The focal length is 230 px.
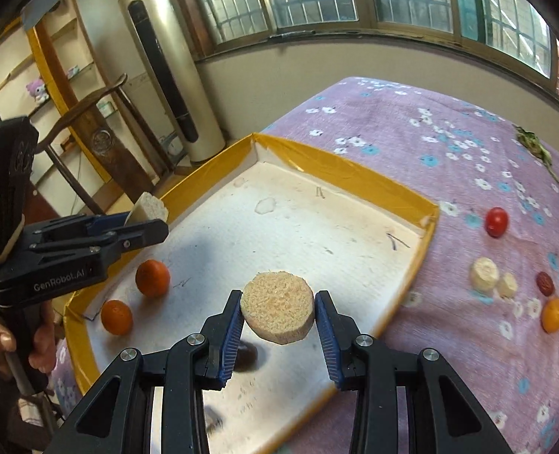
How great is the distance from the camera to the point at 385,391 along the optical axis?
4.9cm

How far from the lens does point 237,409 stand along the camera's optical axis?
0.123 metres

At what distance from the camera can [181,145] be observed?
6.155 feet

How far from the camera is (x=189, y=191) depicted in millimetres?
243

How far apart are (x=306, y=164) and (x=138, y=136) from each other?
1.815 metres

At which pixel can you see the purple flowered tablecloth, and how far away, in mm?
(409,138), 287 mm

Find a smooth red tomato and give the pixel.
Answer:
(496, 221)

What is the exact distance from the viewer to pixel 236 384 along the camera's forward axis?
13.7cm

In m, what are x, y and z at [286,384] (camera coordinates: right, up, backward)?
(0.005, -0.109, -0.132)

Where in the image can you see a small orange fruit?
(555, 315)

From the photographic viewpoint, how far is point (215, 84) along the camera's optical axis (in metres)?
1.581

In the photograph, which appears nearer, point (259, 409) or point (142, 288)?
point (259, 409)

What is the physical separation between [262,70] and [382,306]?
160.1 cm

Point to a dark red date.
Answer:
(545,283)

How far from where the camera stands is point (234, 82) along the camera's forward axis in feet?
4.870

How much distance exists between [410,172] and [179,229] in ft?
0.928

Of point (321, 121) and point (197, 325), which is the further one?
point (321, 121)

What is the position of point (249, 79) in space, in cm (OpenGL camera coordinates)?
(-21.4, 106.9, -139.7)

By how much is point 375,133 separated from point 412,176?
107 mm

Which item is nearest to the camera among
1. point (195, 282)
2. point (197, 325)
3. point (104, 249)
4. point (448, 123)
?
point (104, 249)

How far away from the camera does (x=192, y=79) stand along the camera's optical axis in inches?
54.73
